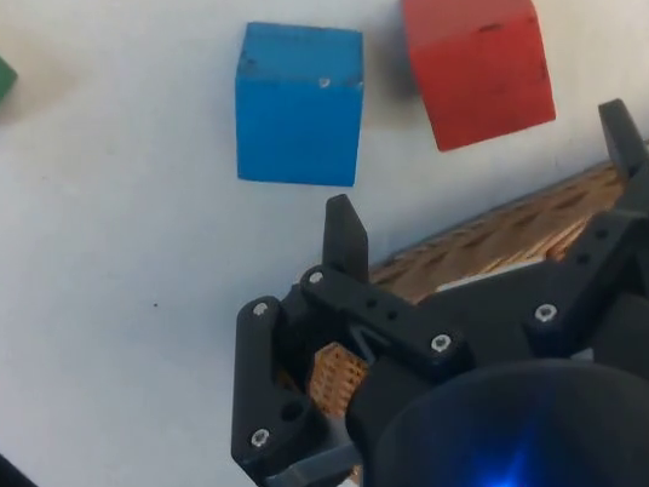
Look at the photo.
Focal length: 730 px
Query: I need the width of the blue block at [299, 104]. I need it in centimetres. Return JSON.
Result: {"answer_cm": 4.9}
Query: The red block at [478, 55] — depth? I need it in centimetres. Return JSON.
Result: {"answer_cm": 27.4}
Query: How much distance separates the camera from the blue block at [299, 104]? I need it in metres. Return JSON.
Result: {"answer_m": 0.288}
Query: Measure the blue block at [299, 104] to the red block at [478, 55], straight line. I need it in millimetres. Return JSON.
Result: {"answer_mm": 71}
